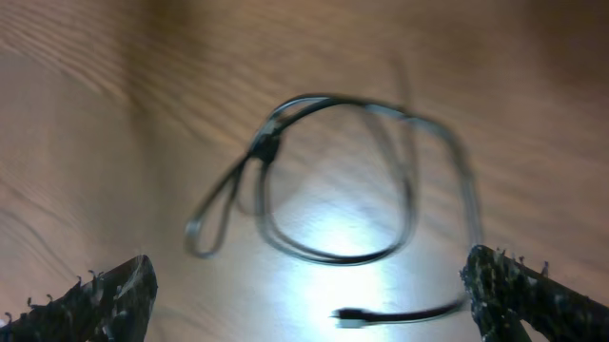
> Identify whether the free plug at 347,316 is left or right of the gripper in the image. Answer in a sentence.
I'm going with right.
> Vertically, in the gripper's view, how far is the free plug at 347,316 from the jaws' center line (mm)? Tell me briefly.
A correction of 139 mm down.
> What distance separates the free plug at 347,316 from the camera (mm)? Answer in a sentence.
I'd estimate 246 mm.
